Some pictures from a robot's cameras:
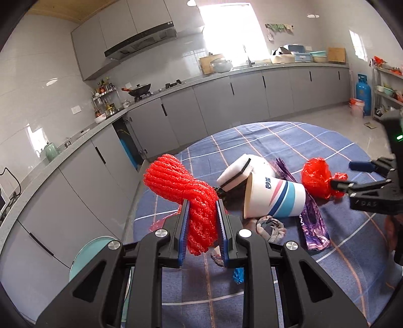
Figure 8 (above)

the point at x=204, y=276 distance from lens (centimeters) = 17.2
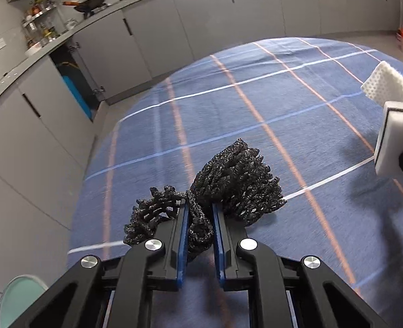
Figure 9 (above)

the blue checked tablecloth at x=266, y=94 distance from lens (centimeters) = 25.3
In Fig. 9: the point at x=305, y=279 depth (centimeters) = 5.8
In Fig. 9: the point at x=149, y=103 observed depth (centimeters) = 29.6
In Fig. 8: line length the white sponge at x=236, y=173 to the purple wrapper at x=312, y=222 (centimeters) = 14.9
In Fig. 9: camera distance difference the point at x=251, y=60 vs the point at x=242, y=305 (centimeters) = 19.3
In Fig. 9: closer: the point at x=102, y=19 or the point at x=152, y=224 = point at x=152, y=224
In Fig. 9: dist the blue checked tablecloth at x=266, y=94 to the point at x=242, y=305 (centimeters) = 23.8
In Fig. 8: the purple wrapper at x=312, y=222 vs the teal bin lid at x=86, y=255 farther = teal bin lid
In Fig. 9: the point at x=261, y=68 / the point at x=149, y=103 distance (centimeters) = 18.1
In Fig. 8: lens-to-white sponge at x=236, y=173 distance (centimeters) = 24.3
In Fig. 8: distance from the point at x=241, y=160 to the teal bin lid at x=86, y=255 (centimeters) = 45.2
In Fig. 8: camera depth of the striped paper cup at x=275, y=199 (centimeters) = 19.0
